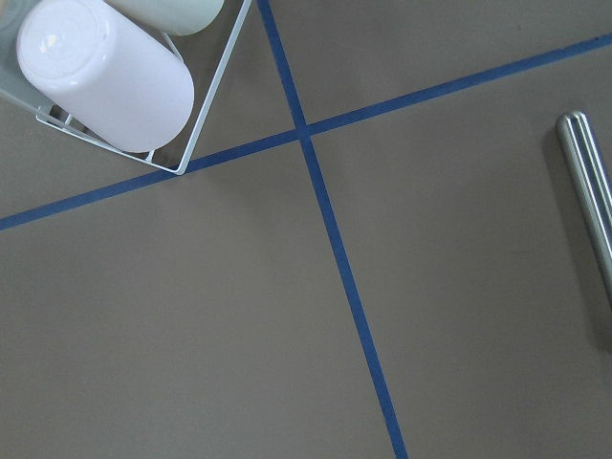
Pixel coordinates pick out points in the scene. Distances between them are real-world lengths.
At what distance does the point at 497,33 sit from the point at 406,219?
0.179 meters

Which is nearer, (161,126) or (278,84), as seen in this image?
(161,126)

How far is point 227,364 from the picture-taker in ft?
1.246

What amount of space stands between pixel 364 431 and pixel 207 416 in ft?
0.440

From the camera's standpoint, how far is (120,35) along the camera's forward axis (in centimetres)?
23.2

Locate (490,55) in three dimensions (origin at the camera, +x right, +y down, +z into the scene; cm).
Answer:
(15.8, -15.2, 38.3)

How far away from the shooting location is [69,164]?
391mm

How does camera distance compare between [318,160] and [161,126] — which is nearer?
[161,126]

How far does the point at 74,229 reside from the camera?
0.388m

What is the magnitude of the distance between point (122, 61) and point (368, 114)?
212mm

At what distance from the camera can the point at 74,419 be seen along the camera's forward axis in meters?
0.382

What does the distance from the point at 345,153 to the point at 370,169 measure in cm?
2.6

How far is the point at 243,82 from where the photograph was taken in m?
0.389

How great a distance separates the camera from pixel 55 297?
1.267 ft

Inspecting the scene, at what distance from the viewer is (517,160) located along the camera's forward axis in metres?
0.379

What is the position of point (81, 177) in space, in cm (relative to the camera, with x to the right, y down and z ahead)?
(-19.7, -4.8, 39.0)

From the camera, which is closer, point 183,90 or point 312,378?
point 183,90

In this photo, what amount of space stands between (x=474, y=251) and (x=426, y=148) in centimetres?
9.7

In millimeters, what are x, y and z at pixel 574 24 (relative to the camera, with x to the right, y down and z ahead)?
(231, -180, 382)

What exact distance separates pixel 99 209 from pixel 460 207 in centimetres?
31.2

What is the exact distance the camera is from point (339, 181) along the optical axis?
15.09 inches
